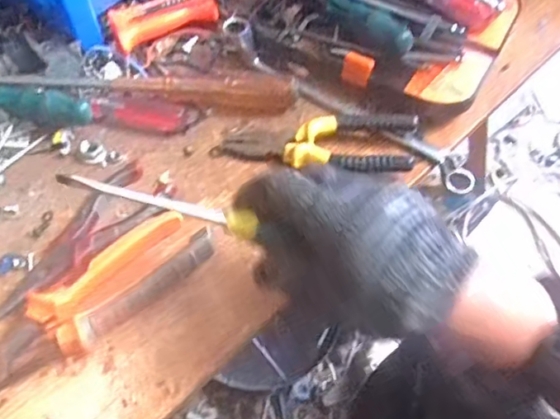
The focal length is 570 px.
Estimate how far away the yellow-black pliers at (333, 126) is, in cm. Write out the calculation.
Opposite edges: (278, 157), (411, 157)
Physical size parallel to the image plane ≈ 11.1 cm
Size in pixels = 411 - 278 = 133 px
Depth = focal length * physical size / size in pixels = 570 * 11.1 / 133 = 47.6 cm
